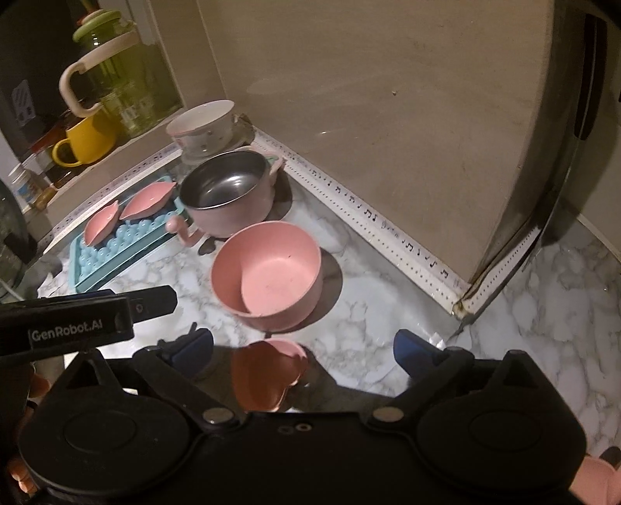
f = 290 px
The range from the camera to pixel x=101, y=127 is 14.1 in.
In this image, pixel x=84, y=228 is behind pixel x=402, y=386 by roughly 7.2 in.
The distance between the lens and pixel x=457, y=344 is 9.8 in.
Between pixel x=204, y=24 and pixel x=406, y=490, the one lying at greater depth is pixel x=204, y=24.
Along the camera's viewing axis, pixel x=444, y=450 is 1.7 in out.
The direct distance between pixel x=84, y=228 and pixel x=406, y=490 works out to 23.0 in.
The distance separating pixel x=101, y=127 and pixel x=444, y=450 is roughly 21.7 in.
